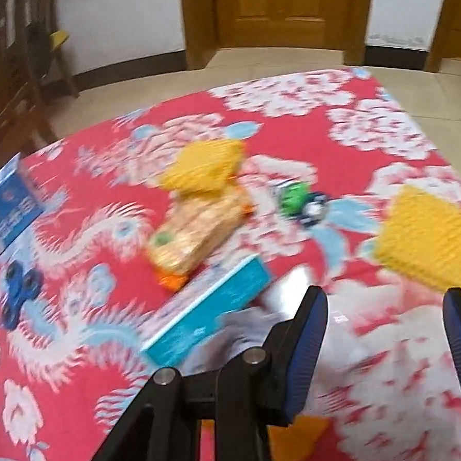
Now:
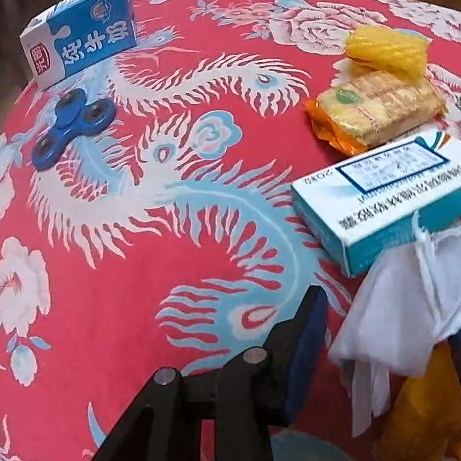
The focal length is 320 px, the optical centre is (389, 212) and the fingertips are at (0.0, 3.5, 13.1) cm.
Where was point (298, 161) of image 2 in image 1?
[148, 296]
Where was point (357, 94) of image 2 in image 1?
[169, 233]
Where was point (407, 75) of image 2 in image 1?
[211, 193]
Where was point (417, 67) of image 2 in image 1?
[214, 184]
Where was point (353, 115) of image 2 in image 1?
[167, 254]
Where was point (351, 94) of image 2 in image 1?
[166, 234]
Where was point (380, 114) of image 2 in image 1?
[187, 245]
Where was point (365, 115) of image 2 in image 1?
[176, 251]
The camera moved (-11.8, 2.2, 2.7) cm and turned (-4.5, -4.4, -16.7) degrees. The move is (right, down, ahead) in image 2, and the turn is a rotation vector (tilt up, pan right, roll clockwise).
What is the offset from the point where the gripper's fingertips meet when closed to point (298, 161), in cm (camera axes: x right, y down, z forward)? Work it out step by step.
In image 1: (148, 296)
Lens distortion: too large to triangulate
Depth ≈ 16.4 cm
Right of the camera ≈ -4.8 cm
Down from the camera ≈ -2.7 cm
From the fingertips = (right, down, depth) − fingertips = (-4.8, -2.7, 16.4) − (0.0, 3.5, 13.1) = (-4.8, -6.2, 3.3) cm
Between the fingers? no
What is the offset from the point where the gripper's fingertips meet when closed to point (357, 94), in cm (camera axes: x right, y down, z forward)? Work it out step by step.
In image 1: (169, 233)
Lens distortion: too large to triangulate
Depth ≈ 17.1 cm
Right of the camera ≈ -1.8 cm
Down from the camera ≈ -6.7 cm
From the fingertips = (right, down, depth) − fingertips = (-1.8, -6.7, 17.1) − (0.0, 3.5, 13.1) = (-1.8, -10.2, 4.0) cm
Between the fingers? no
